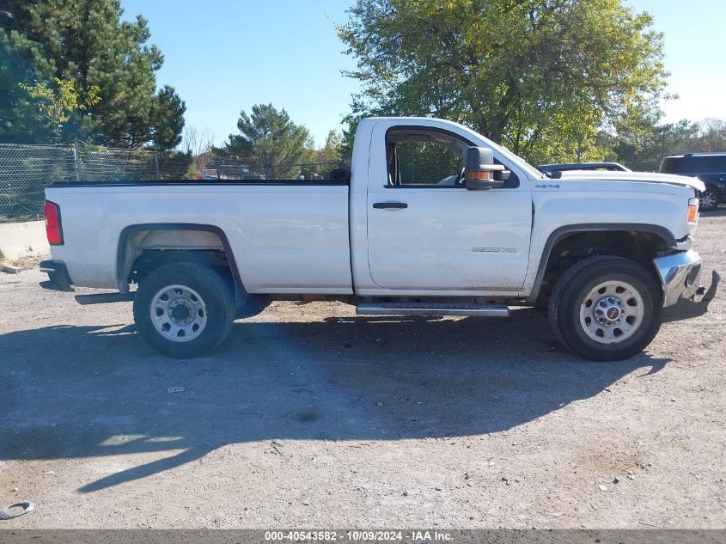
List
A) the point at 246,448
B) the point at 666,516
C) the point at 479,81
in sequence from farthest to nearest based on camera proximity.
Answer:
the point at 479,81 > the point at 246,448 > the point at 666,516

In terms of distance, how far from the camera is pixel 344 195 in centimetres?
559

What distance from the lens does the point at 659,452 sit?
3.92 metres

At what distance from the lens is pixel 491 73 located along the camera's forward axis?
1744 centimetres

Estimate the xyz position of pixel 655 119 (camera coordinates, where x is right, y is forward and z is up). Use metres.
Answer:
(9.79, 20.92, 5.13)

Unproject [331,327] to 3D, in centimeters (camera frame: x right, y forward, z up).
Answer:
(-37, 717, -64)

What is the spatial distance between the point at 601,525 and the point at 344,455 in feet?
5.13

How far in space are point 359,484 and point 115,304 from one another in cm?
610

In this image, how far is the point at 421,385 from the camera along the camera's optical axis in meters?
5.20

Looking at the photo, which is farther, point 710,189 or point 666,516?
point 710,189

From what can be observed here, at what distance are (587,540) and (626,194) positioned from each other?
3.31 m

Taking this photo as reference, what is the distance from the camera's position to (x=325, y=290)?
19.2 feet

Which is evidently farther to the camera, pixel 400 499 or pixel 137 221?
pixel 137 221

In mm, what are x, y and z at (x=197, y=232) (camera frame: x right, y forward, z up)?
(-1575, 5930, 375)

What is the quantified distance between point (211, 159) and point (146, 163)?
15.3 m

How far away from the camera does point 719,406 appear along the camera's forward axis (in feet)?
15.1

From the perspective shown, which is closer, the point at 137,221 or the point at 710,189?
the point at 137,221

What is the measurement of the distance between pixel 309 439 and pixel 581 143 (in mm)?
18166

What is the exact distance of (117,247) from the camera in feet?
19.0

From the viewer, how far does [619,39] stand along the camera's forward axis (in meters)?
17.1

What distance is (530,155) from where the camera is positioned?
2011 cm

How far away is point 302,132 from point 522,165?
36.7 meters

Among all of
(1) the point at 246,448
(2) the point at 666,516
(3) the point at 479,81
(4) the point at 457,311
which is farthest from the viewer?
(3) the point at 479,81
